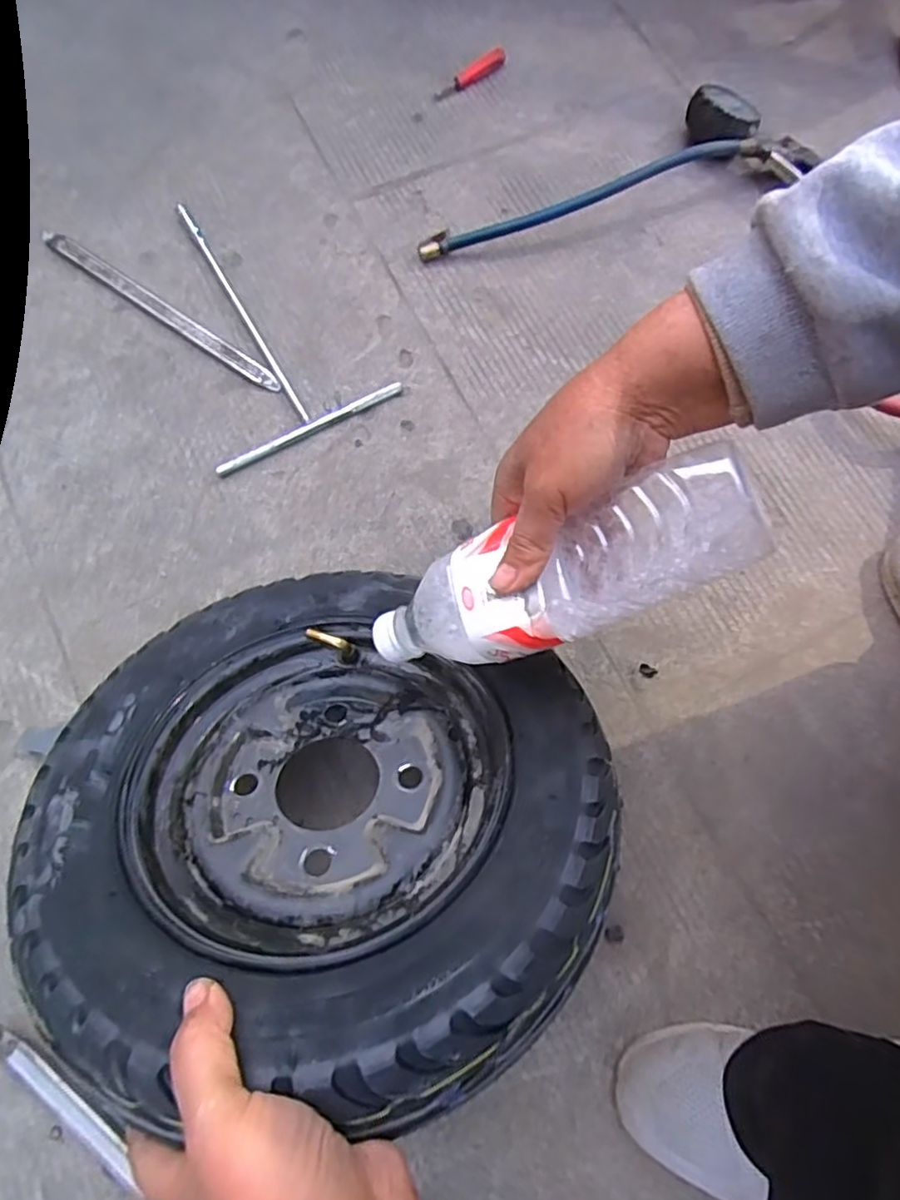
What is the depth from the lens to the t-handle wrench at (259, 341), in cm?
59.4
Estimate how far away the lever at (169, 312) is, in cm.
60.1
